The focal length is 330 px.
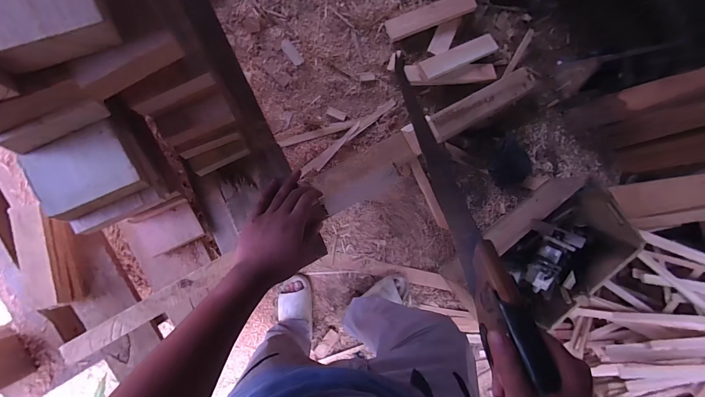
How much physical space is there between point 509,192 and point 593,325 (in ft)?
2.023

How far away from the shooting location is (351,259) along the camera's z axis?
4.206 ft

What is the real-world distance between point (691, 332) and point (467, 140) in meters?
1.082

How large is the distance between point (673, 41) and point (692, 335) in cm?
124.3

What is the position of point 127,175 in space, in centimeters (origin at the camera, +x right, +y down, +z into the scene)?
(-21.2, -2.1, 31.4)

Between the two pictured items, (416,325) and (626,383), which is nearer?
(416,325)

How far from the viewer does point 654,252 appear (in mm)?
1311

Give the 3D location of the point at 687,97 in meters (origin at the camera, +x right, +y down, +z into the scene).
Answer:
(1.274, -0.382, 1.222)

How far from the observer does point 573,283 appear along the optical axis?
3.569 ft

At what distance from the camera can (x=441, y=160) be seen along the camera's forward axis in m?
1.371

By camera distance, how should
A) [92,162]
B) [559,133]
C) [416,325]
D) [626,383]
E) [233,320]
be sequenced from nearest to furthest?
1. [92,162]
2. [233,320]
3. [416,325]
4. [626,383]
5. [559,133]

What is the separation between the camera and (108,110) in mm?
314

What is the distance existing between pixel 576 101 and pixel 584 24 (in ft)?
1.320

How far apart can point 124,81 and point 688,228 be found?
2.292 meters

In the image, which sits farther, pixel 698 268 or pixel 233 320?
pixel 698 268

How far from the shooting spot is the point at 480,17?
4.770 feet

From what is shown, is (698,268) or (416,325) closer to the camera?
(416,325)

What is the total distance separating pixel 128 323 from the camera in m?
0.456

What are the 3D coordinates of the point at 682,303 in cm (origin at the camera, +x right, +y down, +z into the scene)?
(128.9, 40.9, 123.8)

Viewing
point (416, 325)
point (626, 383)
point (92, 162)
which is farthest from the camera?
point (626, 383)

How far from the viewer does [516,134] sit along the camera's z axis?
1437 mm

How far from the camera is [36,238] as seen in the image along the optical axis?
42.8 centimetres

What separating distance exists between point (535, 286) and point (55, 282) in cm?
118.1
